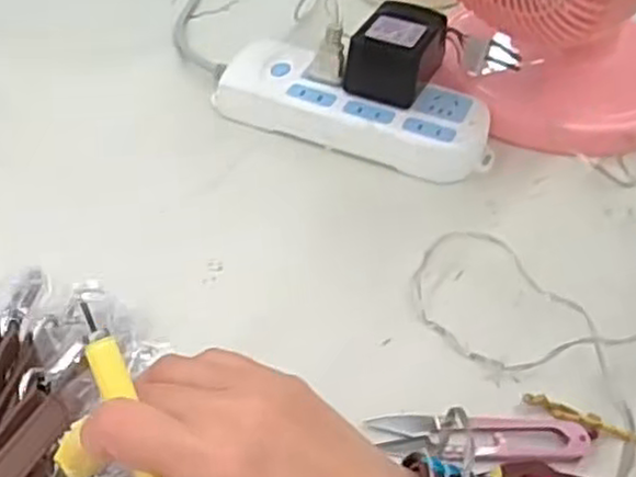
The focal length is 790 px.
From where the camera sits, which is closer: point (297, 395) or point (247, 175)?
point (297, 395)

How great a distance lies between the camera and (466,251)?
1.493 ft

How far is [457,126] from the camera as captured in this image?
1.745ft

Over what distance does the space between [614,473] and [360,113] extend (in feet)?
0.897

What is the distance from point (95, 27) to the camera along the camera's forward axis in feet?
2.126

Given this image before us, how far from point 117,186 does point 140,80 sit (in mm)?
117

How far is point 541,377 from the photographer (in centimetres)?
42.0

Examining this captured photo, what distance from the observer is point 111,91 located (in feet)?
1.920

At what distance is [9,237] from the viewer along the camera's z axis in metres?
0.471

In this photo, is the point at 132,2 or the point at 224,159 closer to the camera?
the point at 224,159

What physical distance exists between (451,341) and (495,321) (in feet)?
0.092

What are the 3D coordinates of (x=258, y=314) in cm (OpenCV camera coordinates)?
(-3.3, 4.2, 43.7)

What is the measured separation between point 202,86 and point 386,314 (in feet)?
0.812

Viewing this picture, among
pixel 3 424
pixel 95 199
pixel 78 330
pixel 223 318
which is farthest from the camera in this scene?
pixel 95 199

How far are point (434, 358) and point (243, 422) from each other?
0.176m

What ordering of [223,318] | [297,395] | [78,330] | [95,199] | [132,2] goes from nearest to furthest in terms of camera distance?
[297,395] < [78,330] < [223,318] < [95,199] < [132,2]

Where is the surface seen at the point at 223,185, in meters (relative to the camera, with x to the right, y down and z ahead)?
(-0.062, -0.034, 0.516)

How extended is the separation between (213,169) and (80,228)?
3.87 inches

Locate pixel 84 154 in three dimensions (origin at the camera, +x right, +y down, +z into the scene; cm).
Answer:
(-16.1, -5.9, 53.8)

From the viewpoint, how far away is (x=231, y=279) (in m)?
0.454

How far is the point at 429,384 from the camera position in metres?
0.406

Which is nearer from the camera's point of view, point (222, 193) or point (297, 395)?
point (297, 395)

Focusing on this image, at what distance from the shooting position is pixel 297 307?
1.457 feet
